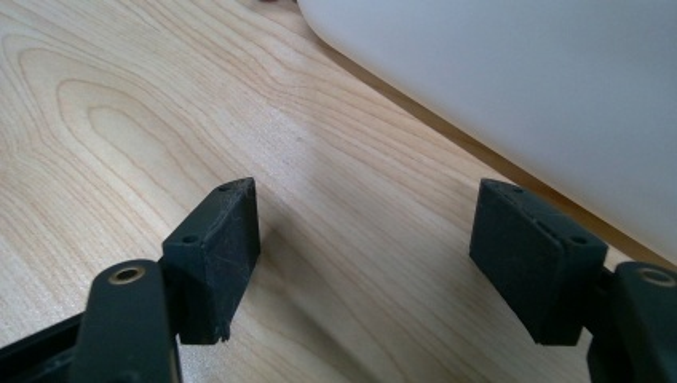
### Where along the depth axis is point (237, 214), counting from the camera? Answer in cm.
7.9 cm

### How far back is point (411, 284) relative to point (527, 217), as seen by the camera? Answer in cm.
2.9 cm

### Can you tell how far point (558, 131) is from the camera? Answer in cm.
8.9 cm

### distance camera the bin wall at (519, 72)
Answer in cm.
8.5 cm

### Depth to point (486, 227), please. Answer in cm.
8.5 cm

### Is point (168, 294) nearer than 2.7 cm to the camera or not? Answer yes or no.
no

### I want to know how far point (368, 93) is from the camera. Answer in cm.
13.5 cm

